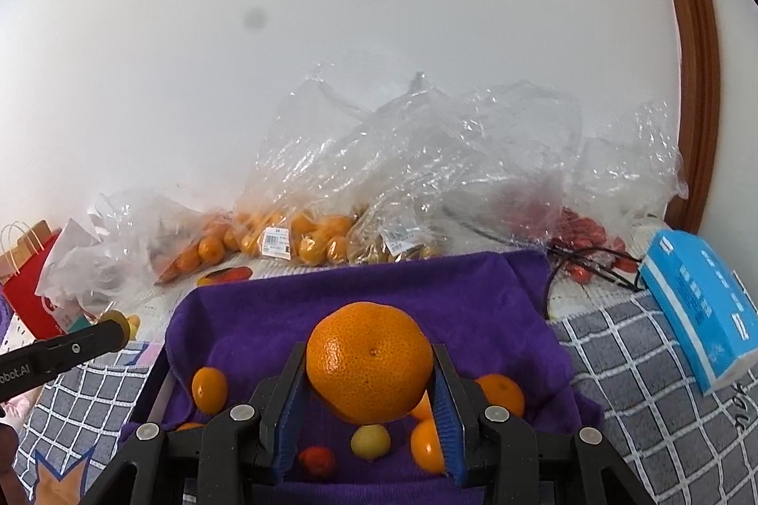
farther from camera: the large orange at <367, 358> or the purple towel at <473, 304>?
The purple towel.
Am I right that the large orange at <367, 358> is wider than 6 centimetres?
Nope.
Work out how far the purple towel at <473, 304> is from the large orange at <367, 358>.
0.210 metres.
